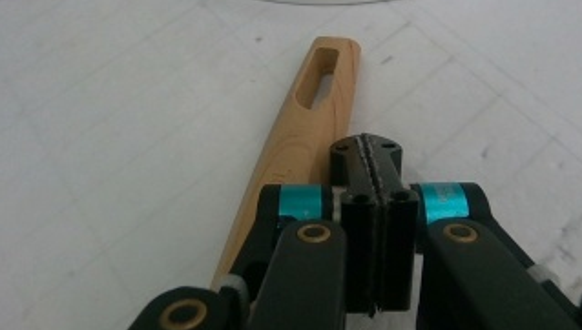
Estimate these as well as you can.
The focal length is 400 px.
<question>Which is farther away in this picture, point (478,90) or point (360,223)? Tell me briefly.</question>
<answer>Point (478,90), it's more distant.</answer>
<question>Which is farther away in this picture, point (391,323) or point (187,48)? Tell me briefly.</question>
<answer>Point (187,48), it's more distant.</answer>
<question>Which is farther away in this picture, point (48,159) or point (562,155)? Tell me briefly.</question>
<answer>Point (48,159), it's more distant.</answer>
